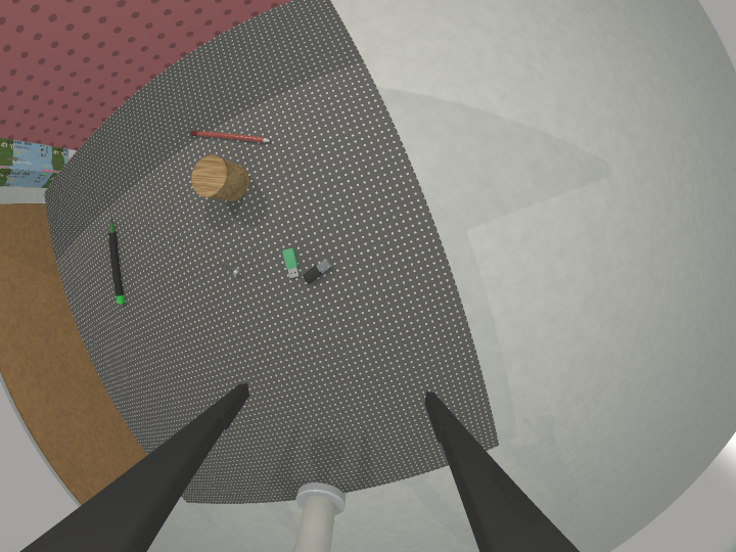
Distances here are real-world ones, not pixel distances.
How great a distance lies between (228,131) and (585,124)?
131.7 centimetres

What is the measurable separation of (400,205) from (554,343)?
42.40 inches

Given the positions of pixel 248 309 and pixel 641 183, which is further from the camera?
pixel 641 183

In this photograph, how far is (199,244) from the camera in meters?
0.36

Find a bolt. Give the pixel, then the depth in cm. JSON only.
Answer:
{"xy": [231, 268], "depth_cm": 35.8}

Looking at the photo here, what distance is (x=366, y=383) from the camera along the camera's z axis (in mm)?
388

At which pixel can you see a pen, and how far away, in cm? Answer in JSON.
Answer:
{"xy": [230, 136], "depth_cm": 32.9}

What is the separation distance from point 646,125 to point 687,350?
144.2 cm

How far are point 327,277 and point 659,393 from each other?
2.18 metres

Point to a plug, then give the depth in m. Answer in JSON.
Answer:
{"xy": [316, 271], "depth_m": 0.350}

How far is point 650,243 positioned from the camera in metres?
0.96

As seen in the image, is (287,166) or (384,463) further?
(384,463)

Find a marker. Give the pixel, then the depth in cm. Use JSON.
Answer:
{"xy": [116, 265], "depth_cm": 35.5}

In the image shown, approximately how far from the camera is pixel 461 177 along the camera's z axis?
0.94 meters

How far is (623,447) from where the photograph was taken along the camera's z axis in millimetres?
1157

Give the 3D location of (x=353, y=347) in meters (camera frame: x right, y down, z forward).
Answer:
(-0.020, 0.094, 0.379)

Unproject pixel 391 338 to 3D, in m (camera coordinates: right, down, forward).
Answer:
(0.030, 0.082, 0.377)

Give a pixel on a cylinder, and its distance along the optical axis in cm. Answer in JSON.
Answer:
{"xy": [219, 179], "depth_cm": 28.4}

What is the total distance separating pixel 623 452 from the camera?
1.17 metres

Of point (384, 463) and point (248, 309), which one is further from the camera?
point (384, 463)

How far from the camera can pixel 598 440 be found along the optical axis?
1135mm

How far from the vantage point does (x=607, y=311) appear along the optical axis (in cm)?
101.2
